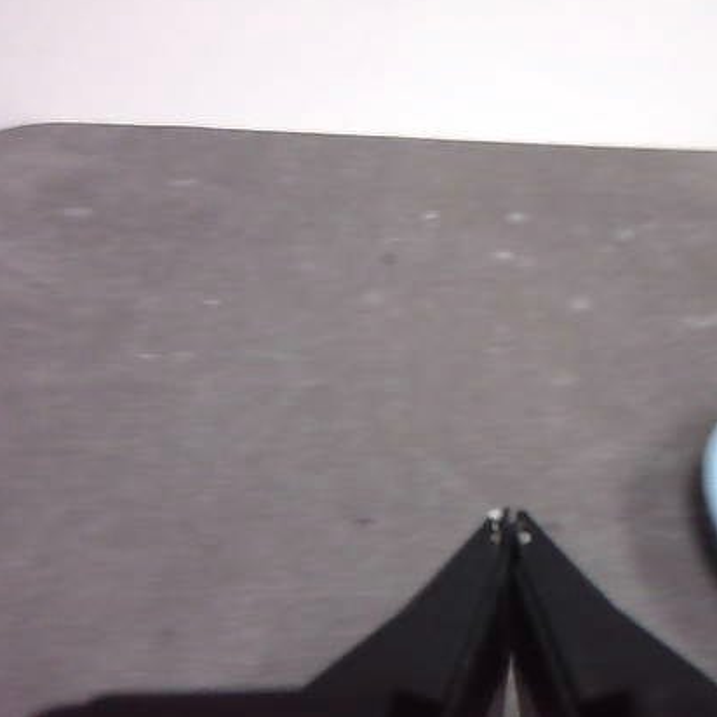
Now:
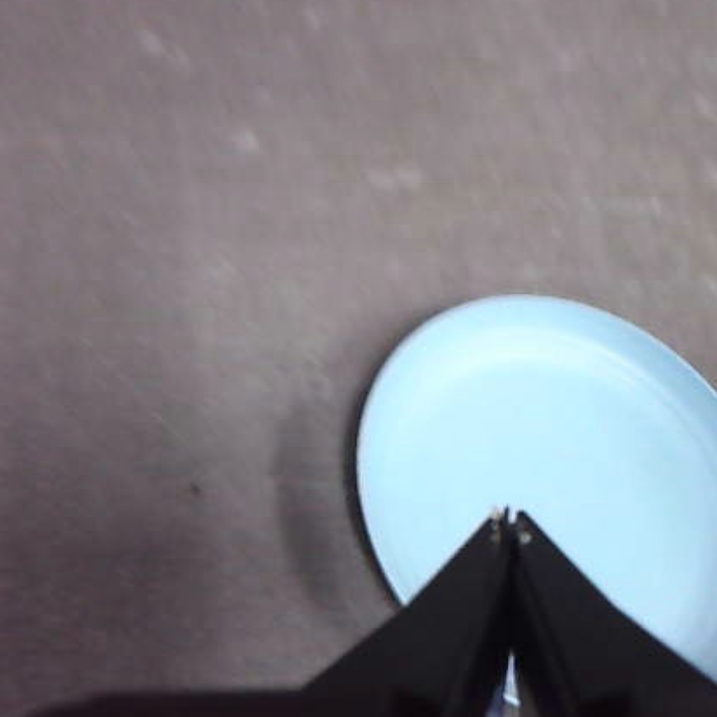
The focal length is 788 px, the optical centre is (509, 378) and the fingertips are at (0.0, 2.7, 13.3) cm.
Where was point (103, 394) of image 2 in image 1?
[474, 456]
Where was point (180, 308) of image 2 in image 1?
[531, 404]
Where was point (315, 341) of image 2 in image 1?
[652, 427]
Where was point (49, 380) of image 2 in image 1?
[430, 446]
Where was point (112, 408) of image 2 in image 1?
[481, 465]
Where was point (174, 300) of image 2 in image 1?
[527, 399]
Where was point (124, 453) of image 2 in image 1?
[492, 497]
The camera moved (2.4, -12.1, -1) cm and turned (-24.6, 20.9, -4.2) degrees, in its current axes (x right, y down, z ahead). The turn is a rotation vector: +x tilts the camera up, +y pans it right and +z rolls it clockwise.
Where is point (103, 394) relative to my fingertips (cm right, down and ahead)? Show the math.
In image 1: (474, 456)
Lens distortion: small
Corrected for the turn = (474, 456) rotated by (24.6, -20.9, 4.2) degrees = (159, 79)
Parallax in y = 79 - 394 = -315 px
Pixels from centre = 79 - 378 = -299 px
Depth = (focal length × move down - pixels from centre × move ahead) / parallax = (788 × (-12.1) - (-299) × (-1)) / (-315) = (-9534.8 - 299) / (-315) = -9833.8 / (-315) = 31.2 cm
Right of the camera ≈ -15.9 cm
Down from the camera ≈ 0.6 cm
Offset = (right, down, depth) - fingertips = (-15.9, 0.6, 31.2) - (0.0, 2.7, 13.3) = (-15.9, -2.1, 17.9) cm
Between the fingers? no
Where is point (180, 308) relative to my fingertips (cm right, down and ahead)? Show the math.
In image 1: (531, 404)
Lens distortion: small
Corrected for the turn = (531, 404) rotated by (24.6, -20.9, 4.2) degrees = (229, 24)
Parallax in y = 24 - 308 = -284 px
Pixels from centre = 24 - 378 = -354 px
Depth = (focal length × move down - pixels from centre × move ahead) / parallax = (788 × (-12.1) - (-354) × (-1)) / (-284) = (-9534.8 - 354) / (-284) = -9888.8 / (-284) = 34.8 cm
Right of the camera = (x - centre x) × depth / focal length = (180 - 509) × 34.8 / 788 = -14.5 cm
Down from the camera = (y - centre y) × depth / focal length = (308 - 378) × 34.8 / 788 = -3.1 cm
Offset = (right, down, depth) - fingertips = (-14.5, -3.1, 34.8) - (0.0, 2.7, 13.3) = (-14.5, -5.8, 21.5) cm
Between the fingers? no
